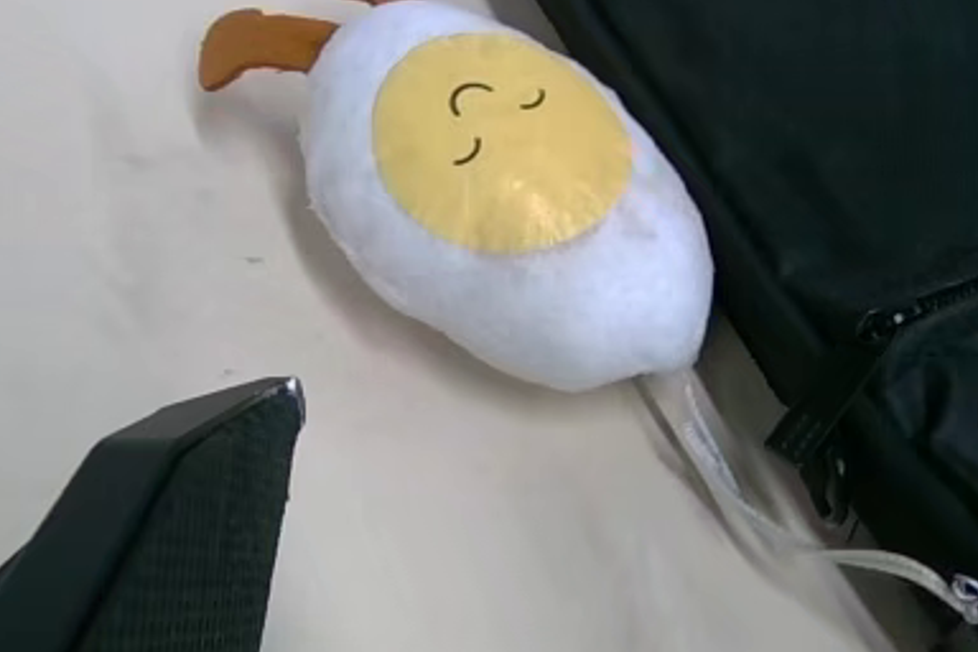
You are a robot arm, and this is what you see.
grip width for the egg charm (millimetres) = 59
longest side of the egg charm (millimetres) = 93
